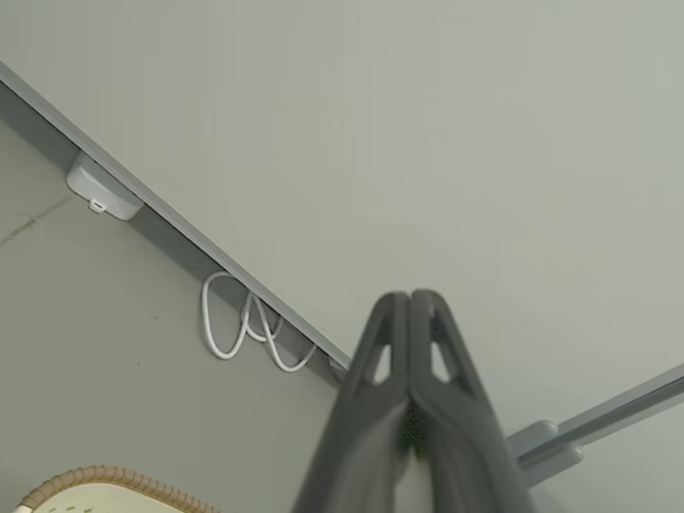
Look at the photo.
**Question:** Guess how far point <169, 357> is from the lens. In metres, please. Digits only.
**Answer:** 0.747

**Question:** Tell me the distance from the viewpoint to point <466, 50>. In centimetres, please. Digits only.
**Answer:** 61.6

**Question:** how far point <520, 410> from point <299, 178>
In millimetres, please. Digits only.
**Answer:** 505

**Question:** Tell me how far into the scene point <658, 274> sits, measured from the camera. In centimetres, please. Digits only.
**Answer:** 71.5

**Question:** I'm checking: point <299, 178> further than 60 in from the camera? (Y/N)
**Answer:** N.

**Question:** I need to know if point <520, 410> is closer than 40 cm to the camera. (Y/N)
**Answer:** N.

